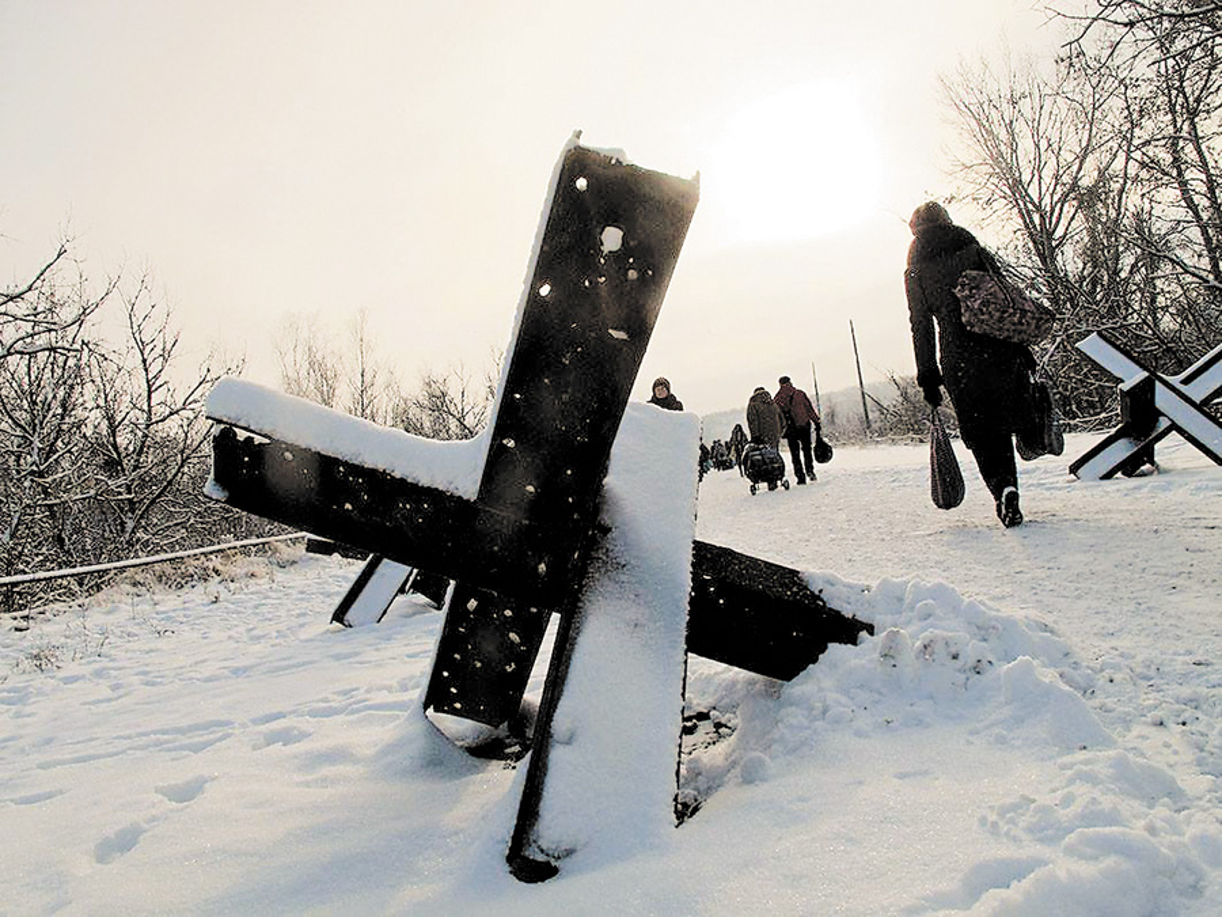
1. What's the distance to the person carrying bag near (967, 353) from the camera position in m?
About 4.11 m
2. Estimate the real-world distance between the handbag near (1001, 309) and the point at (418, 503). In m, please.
About 3.31 m
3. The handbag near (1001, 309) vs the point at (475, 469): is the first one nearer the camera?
No
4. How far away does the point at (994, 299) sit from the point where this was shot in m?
About 3.93 m
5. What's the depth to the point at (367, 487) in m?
About 1.72 m
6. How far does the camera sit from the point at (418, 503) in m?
About 1.71 m
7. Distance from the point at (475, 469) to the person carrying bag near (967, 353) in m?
About 3.25 m
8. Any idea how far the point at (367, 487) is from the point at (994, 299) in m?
About 3.39 m
